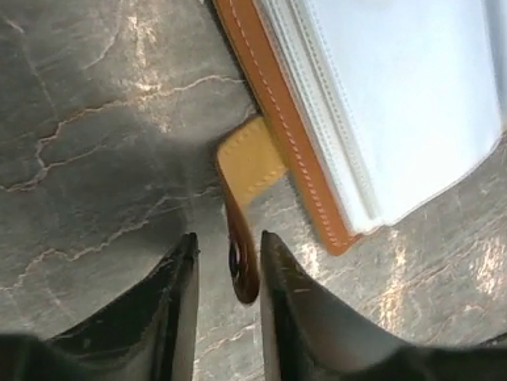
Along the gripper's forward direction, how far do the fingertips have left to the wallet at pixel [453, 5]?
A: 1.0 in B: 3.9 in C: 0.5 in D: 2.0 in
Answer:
D
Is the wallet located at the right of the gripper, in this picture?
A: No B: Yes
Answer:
B
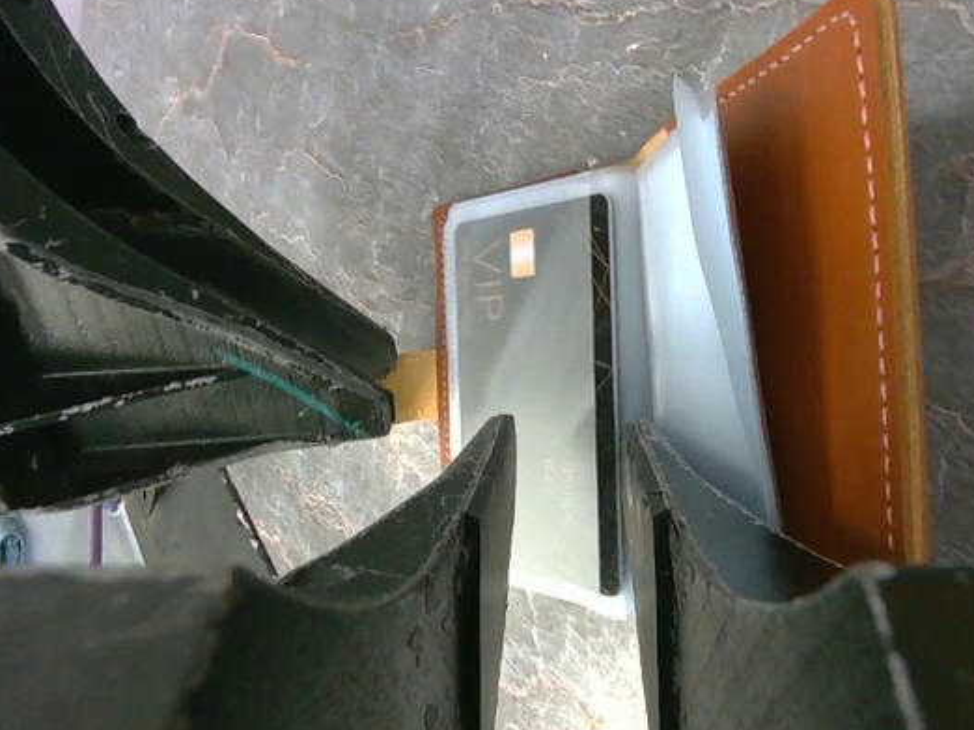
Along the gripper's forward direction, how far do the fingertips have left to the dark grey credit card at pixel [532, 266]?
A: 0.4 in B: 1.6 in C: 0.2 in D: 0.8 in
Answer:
B
